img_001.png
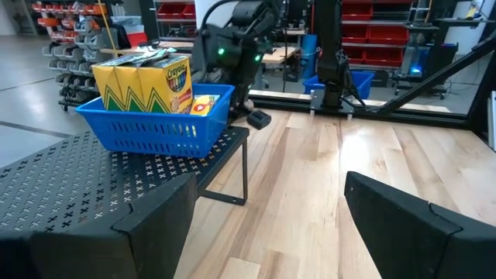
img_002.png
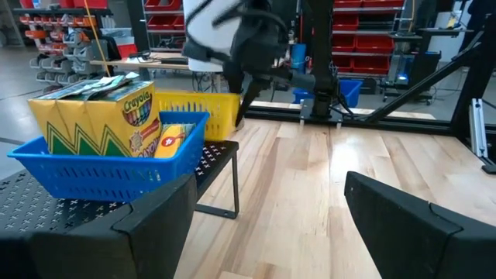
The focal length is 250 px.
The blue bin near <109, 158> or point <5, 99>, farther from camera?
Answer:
It's point <5, 99>.
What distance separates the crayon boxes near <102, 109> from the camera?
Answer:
Roughly 21.1 centimetres from the viewpoint.
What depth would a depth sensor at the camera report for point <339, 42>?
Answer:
That's 381.2 centimetres.
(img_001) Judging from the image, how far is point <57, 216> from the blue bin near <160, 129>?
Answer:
Roughly 11.9 centimetres in a straight line.
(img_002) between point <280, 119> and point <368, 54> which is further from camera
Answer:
Farther: point <368, 54>
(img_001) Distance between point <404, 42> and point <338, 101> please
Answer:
The distance is about 356.1 centimetres.
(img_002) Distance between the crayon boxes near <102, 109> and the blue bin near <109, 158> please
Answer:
I get 4.2 centimetres.
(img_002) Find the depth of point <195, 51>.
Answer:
It's about 32.0 centimetres away.
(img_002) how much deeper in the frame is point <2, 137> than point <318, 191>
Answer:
Depth difference is 217.1 centimetres.
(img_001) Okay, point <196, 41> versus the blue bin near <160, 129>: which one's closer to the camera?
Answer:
Should be the blue bin near <160, 129>.
